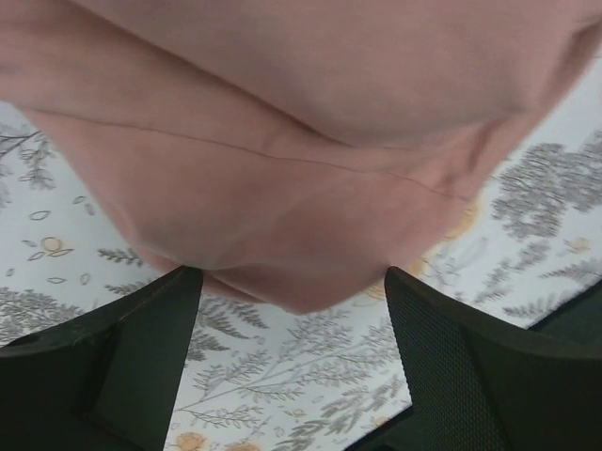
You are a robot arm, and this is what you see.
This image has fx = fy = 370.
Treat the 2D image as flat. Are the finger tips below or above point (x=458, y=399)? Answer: above
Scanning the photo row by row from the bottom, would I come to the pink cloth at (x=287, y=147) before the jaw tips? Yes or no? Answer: no
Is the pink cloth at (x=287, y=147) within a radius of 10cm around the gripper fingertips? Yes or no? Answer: yes
